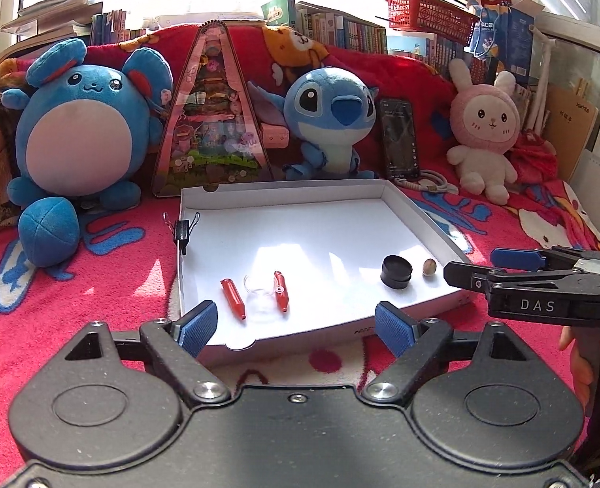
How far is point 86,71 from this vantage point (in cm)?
25.0

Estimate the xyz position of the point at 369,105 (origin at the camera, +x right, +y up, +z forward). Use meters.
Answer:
(0.105, 0.208, 0.400)

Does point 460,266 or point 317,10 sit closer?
point 460,266

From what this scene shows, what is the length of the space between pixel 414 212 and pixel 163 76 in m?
0.389

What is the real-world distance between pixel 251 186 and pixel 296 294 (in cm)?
16.6

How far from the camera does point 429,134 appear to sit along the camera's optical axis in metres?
0.561

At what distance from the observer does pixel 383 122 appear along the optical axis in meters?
0.510

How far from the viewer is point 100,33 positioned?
290 mm

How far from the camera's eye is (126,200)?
346mm

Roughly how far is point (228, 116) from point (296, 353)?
31.0cm

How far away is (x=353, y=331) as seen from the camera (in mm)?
226

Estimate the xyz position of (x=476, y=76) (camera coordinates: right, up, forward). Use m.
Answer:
(0.438, 0.408, 0.545)

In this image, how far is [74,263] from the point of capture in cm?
25.1

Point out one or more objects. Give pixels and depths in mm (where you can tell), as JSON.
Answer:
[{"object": "triangular picture box", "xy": [213, 118], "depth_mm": 361}, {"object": "round blue plush", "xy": [82, 142], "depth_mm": 263}, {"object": "small clear ring", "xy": [260, 297]}, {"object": "shallow white box", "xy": [284, 194], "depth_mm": 391}, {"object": "black round tin", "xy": [397, 272], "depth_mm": 294}, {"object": "black binder clip", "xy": [183, 231], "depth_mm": 271}]

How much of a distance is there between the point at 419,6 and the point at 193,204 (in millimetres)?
603

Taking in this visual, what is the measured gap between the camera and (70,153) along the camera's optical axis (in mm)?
258

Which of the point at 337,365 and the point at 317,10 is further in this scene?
the point at 317,10

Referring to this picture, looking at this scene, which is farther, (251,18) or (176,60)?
(251,18)
